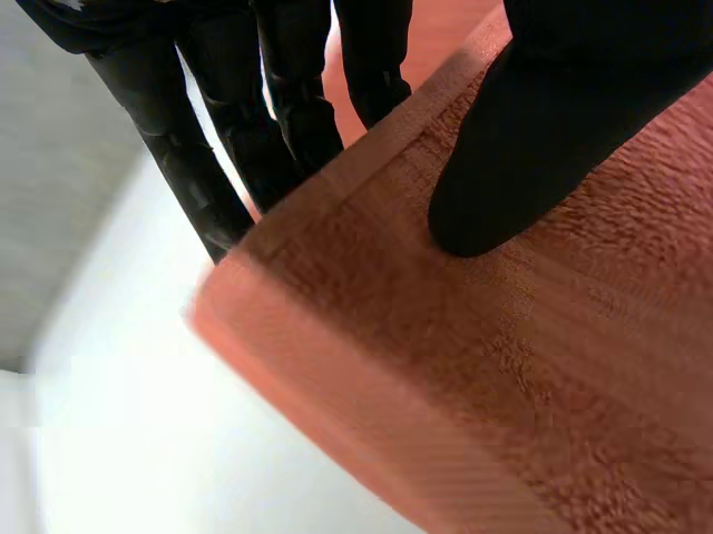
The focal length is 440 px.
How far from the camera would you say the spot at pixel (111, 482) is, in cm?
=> Estimated at 27.5 cm.
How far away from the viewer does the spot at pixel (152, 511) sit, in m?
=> 0.238 m or so.
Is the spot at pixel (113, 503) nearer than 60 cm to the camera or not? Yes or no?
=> Yes
